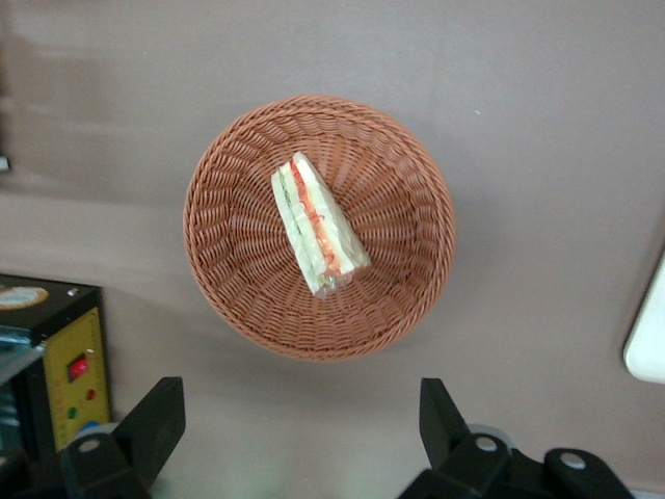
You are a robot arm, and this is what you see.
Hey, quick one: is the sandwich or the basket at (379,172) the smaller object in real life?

the sandwich

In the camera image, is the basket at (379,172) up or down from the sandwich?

up

